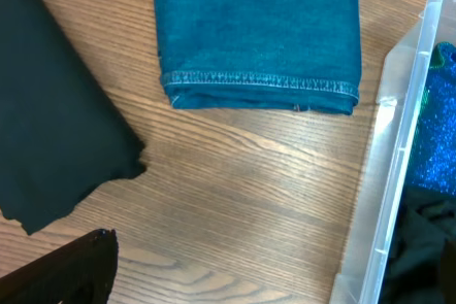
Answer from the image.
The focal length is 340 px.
how far do the fingers have to go forward to get to the black cloth at <40, 135>
Answer in inches. Roughly is fine.
The black cloth at <40, 135>: 9 inches.

The black cloth at <40, 135> is on the left or the right of the end effector?
Should be left.

